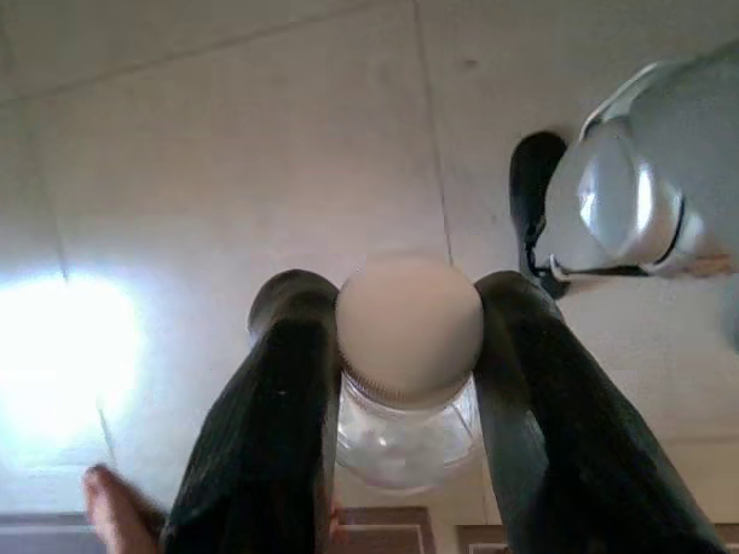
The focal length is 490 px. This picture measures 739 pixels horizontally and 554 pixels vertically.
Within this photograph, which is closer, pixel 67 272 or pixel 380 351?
pixel 380 351

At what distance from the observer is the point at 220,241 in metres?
0.664

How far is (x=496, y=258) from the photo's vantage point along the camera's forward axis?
1.977ft

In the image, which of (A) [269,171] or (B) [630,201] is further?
(A) [269,171]

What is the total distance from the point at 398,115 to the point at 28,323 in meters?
0.651

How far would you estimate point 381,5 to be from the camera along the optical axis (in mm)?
572

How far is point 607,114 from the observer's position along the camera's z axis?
0.254 meters

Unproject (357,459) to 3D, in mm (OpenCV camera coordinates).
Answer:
(-3, 41, 111)

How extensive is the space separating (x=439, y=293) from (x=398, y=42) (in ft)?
1.851

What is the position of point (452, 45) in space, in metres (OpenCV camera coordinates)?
(0.097, -0.268, 0.566)

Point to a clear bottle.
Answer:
[405, 384]

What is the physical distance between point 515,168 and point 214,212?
388 millimetres

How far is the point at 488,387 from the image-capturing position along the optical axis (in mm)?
81

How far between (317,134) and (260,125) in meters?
0.075

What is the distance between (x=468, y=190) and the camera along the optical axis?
597mm

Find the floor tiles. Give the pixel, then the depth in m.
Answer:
(198, 165), 0.648 m

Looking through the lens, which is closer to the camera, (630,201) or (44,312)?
(630,201)

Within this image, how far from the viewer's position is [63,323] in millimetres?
750

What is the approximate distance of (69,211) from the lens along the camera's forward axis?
70.9cm
